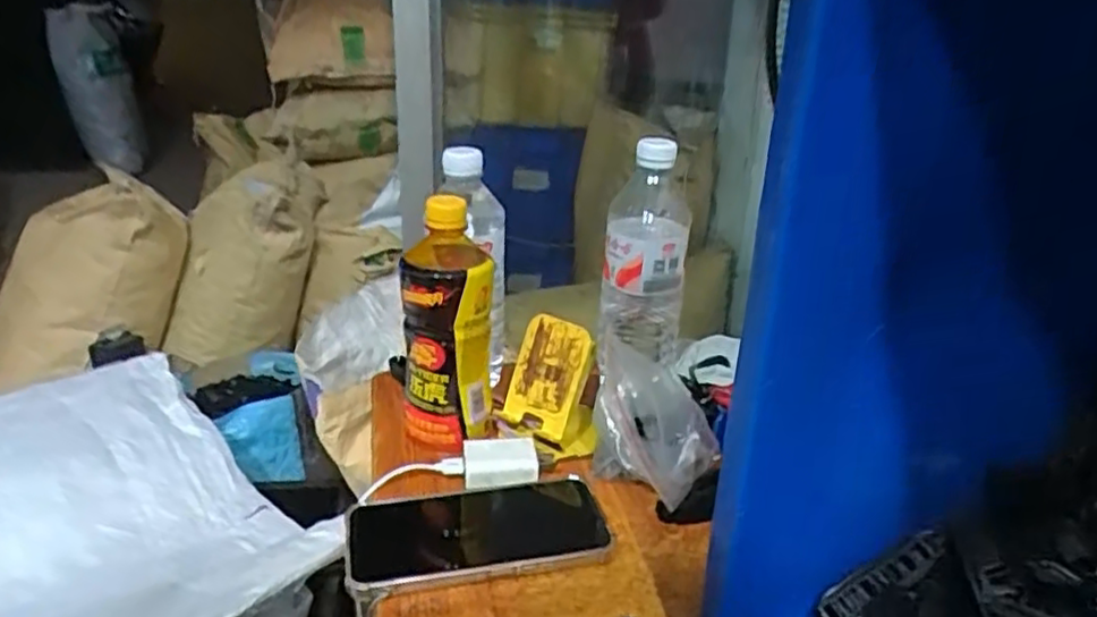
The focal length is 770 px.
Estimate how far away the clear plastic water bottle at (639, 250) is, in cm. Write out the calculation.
Opposite edges: (659, 136), (642, 353)
Physical size ≈ 18.4 cm
Size in the image = √((659 - 642)² + (353 - 136)²) = 218 px
Distance = focal length × physical size / size in the image = 770 × 18.4 / 218 = 65.0 cm
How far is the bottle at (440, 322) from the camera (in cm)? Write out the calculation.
Opposite edges: (446, 194), (446, 451)
Physical size ≈ 19.6 cm
Size in the image = 451 - 194 = 257 px
Distance = focal length × physical size / size in the image = 770 × 19.6 / 257 = 58.7 cm
